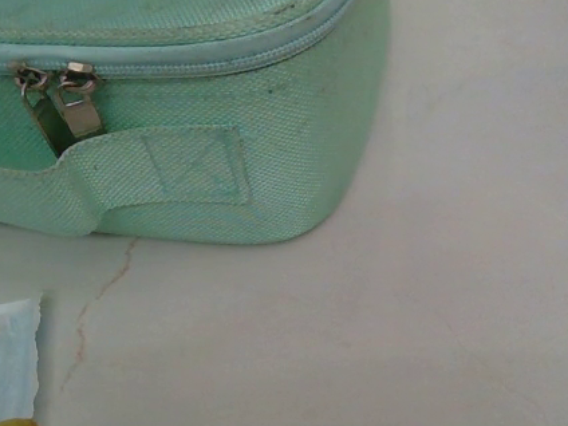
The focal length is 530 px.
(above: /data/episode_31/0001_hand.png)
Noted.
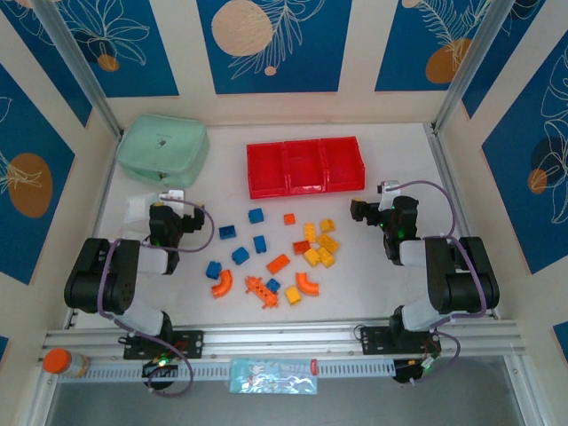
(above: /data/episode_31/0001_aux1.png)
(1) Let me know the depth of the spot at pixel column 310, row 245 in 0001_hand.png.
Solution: 206 millimeters.
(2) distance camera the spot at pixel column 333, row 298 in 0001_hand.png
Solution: 187 millimeters.
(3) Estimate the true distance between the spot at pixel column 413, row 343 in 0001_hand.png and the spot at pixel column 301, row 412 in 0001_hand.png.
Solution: 43 millimeters.
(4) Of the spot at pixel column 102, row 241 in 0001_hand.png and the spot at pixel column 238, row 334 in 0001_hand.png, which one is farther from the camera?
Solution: The spot at pixel column 102, row 241 in 0001_hand.png.
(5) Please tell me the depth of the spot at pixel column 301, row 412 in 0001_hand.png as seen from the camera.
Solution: 159 millimeters.
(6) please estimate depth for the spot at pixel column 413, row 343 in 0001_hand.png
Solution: 171 millimeters.
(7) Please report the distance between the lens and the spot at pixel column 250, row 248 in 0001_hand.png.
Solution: 209 millimeters.
